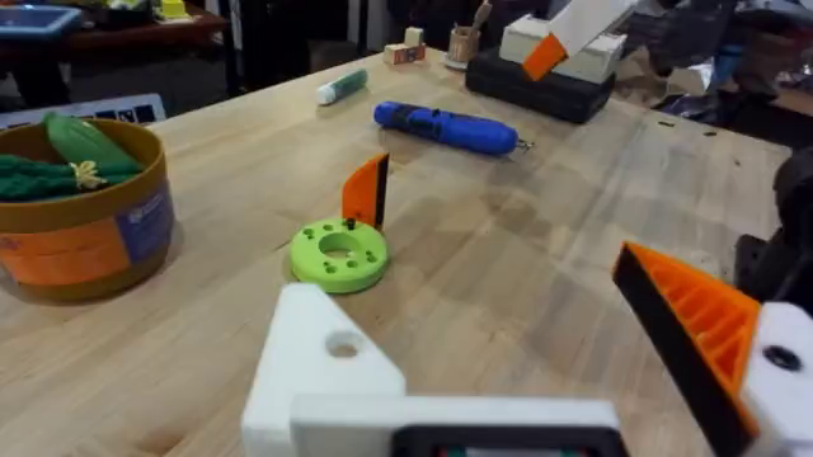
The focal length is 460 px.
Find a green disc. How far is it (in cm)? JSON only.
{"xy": [338, 254], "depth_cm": 43.5}
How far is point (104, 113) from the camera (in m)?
1.359
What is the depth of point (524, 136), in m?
0.711
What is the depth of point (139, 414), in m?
0.294
